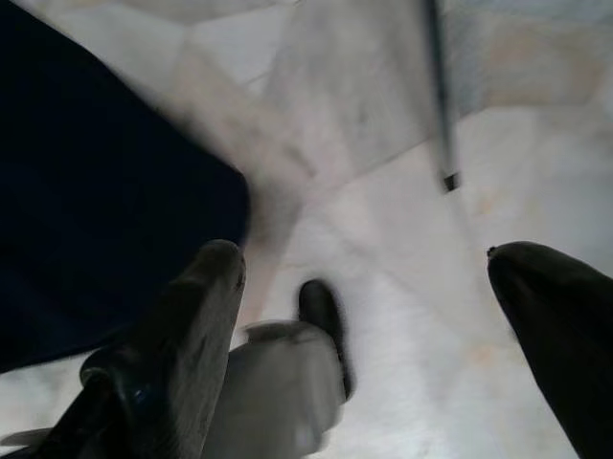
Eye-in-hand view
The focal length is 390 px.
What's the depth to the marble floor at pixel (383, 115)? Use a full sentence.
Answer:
Looking through the camera, the marble floor at pixel (383, 115) is about 602mm away.
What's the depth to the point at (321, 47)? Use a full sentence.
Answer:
Looking through the camera, the point at (321, 47) is about 622mm away.
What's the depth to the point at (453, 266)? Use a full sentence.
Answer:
Looking through the camera, the point at (453, 266) is about 579mm away.
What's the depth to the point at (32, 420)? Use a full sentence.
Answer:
Looking through the camera, the point at (32, 420) is about 663mm away.
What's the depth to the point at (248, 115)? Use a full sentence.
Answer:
Looking through the camera, the point at (248, 115) is about 635mm away.
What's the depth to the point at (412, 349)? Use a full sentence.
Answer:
Looking through the camera, the point at (412, 349) is about 585mm away.
